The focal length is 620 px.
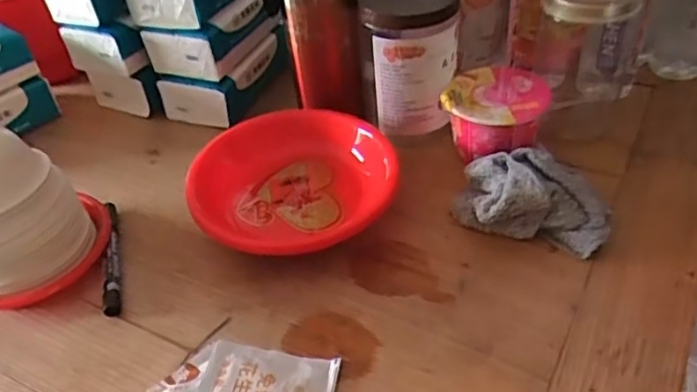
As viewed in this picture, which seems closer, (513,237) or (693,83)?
(513,237)

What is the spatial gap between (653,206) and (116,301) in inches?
18.78

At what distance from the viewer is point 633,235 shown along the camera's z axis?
1.756ft

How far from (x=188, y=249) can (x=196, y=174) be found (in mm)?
72

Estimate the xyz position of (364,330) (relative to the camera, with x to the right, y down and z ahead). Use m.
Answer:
(0.013, 0.106, 0.488)

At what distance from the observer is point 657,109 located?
26.42 inches

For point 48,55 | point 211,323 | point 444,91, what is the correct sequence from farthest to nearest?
point 48,55, point 444,91, point 211,323

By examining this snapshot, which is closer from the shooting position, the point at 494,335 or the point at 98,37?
the point at 494,335

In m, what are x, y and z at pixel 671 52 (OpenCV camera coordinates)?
(0.360, -0.161, 0.692)

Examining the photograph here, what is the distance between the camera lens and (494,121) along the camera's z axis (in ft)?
1.866

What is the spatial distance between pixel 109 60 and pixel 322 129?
260 millimetres

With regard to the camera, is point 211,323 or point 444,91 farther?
point 444,91

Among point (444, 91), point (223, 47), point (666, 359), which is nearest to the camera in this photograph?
point (666, 359)

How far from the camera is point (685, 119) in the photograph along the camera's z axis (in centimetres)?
65.3

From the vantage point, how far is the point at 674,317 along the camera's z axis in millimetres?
475

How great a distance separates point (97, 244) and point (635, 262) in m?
0.468

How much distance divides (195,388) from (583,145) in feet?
1.420

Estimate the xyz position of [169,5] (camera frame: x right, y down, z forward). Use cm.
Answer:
(-18.1, -19.3, 62.8)

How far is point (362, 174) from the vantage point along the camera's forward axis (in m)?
0.581

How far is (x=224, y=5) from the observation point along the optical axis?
66.4 cm

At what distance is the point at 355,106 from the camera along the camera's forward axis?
65.5 centimetres

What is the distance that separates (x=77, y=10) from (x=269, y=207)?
311 mm

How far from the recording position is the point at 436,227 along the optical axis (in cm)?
57.2
